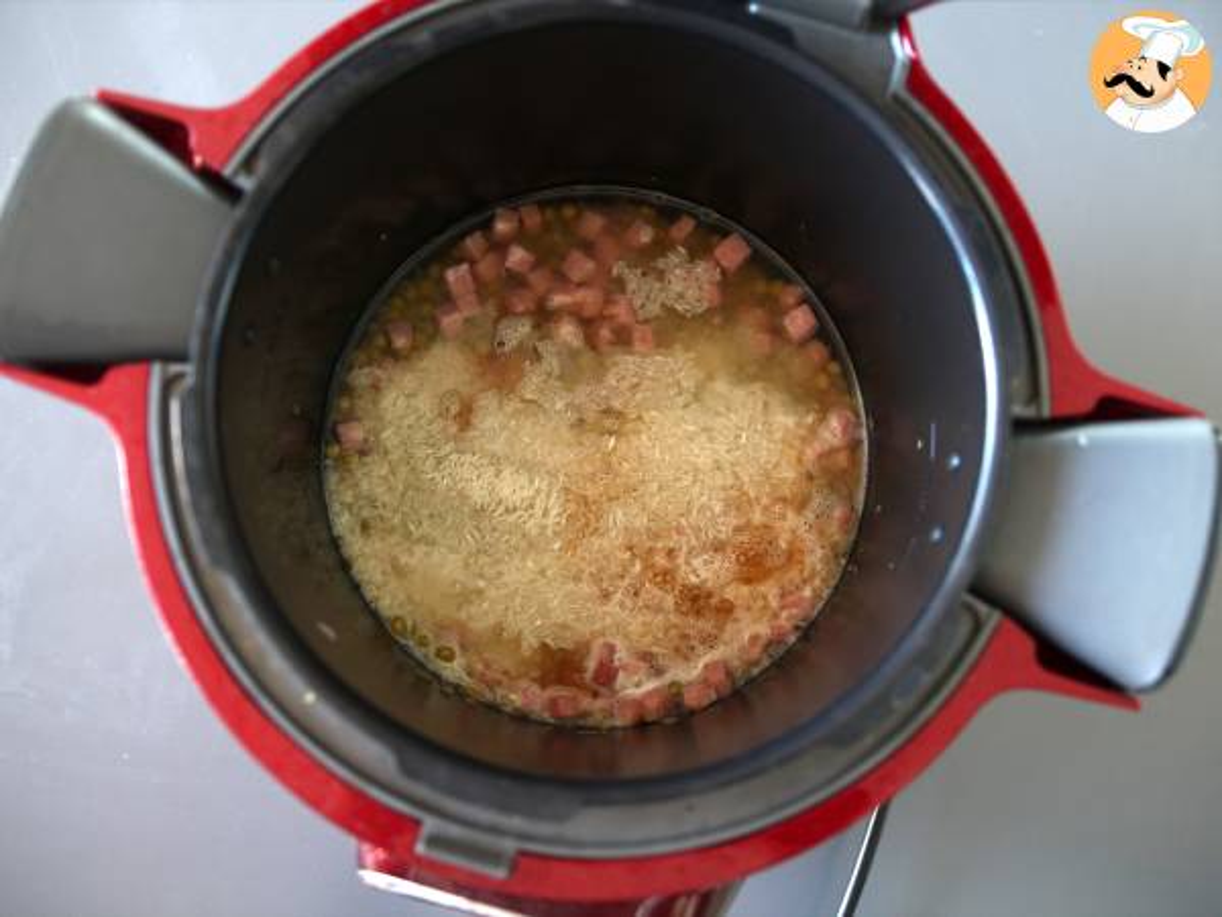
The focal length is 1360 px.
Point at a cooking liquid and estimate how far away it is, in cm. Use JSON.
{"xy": [593, 461], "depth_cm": 55.8}
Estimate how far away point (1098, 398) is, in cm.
45.2
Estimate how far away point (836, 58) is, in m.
0.453
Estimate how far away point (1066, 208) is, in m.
0.589
